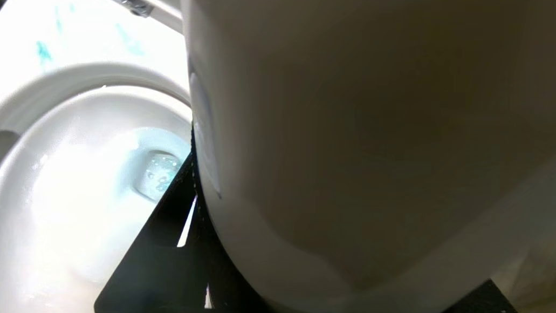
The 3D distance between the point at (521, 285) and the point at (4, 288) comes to 38.8 inches.
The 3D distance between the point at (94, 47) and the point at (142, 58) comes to 2.0 inches.
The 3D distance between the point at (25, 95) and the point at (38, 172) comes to 4.4 inches.
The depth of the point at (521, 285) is 31.8 inches.
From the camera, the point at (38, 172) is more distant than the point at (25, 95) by 2.6 inches.
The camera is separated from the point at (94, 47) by 14.1 inches.
